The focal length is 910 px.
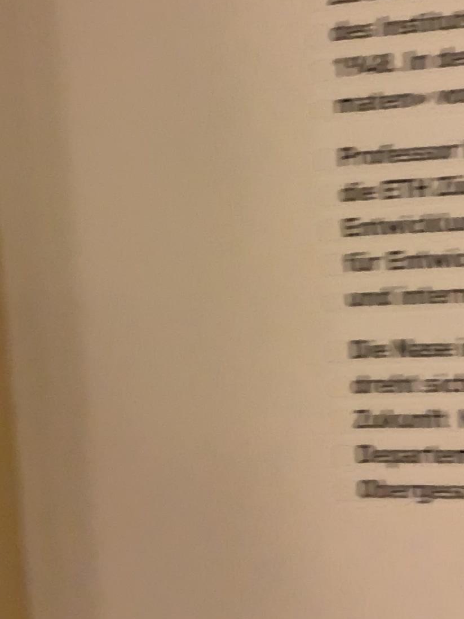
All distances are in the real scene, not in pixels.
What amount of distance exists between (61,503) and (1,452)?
78 millimetres

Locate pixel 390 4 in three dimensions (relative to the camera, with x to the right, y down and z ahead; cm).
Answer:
(14, -27, 78)

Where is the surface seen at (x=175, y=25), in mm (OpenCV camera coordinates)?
(-54, -266, 835)

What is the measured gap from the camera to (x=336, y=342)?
0.84 meters

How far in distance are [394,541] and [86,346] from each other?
1.14 feet

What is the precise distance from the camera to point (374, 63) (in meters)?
0.79

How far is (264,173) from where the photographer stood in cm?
84

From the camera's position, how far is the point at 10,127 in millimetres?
890

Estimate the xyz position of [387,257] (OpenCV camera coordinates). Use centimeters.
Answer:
(14, -5, 82)

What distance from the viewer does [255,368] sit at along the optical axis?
0.87 m

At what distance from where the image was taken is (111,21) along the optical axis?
0.85 meters

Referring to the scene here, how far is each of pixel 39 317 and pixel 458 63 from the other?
471 millimetres

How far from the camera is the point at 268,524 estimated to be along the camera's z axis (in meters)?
0.89

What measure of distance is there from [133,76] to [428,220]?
1.02 ft

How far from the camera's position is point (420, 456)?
84cm

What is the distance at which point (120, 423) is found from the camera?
91cm
